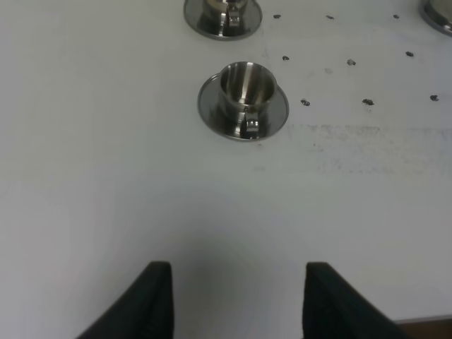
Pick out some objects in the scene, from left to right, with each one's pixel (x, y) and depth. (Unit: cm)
- metal saucer: [194, 15], 50.6 cm
- metal saucer: [210, 112], 43.2 cm
- metal cup: [247, 90], 43.5 cm

